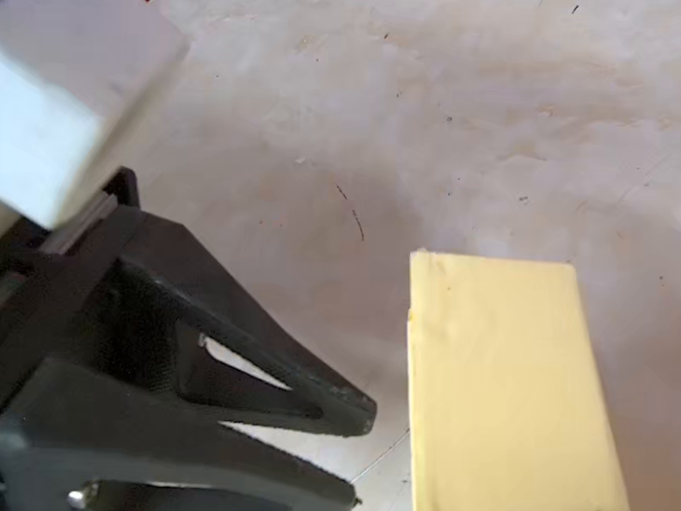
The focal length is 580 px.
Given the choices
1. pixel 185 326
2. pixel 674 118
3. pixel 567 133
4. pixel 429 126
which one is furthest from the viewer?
pixel 429 126

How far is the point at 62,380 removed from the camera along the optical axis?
0.142 m

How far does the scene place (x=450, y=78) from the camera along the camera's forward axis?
346 millimetres

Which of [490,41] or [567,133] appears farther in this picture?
[490,41]

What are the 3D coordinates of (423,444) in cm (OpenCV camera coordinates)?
(1.7, 3.5, 11.1)

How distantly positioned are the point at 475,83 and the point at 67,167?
276mm

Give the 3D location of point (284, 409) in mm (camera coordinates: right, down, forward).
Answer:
(-16, 45, 188)

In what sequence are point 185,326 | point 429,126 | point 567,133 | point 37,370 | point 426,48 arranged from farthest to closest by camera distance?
point 426,48 > point 429,126 > point 567,133 > point 185,326 > point 37,370

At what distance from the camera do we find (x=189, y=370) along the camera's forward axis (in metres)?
0.192

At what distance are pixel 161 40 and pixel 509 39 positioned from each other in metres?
0.275

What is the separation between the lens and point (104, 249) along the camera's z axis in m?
0.168

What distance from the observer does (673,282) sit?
8.43 inches

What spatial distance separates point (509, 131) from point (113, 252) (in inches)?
8.27

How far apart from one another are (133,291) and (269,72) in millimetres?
310

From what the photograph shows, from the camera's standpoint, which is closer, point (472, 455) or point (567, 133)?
point (472, 455)

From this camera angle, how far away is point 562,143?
0.917ft

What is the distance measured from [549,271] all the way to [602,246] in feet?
0.426

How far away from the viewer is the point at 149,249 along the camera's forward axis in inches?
6.72

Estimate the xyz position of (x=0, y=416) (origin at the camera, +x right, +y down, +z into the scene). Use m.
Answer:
(-0.067, 0.031, 0.135)

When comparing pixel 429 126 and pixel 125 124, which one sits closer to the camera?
pixel 125 124

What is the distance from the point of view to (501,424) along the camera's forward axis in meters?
0.110

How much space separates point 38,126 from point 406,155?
0.252 metres

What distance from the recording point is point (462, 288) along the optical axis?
5.05 inches
